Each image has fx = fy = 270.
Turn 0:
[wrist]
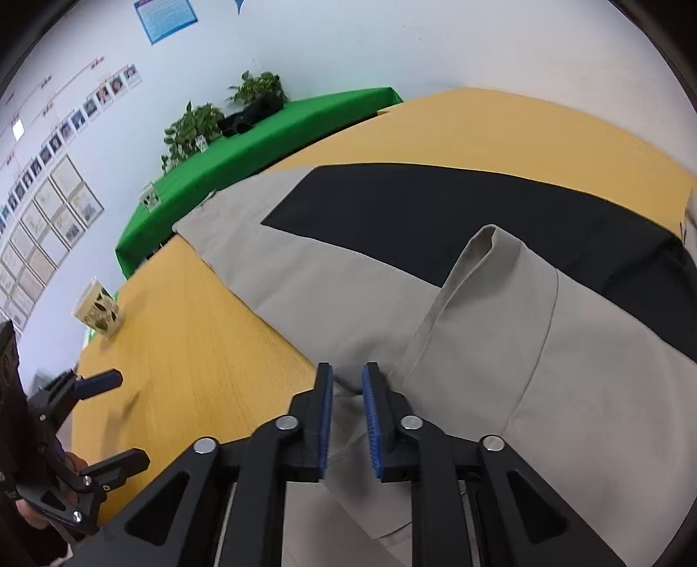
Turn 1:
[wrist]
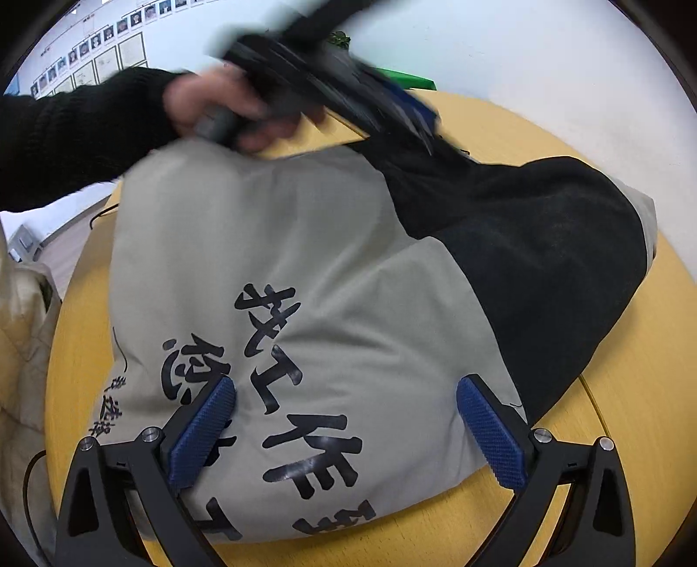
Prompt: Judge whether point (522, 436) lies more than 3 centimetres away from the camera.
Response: Yes.

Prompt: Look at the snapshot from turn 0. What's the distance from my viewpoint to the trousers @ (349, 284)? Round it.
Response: 17 centimetres.

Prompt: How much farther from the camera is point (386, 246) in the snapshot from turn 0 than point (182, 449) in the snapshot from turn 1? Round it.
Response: 12 centimetres.

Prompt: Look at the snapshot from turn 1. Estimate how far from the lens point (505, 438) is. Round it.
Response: 7 centimetres.

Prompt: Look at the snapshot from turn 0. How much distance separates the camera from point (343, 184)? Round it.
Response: 27 centimetres.

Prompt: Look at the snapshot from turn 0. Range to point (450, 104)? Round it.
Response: 42 centimetres.

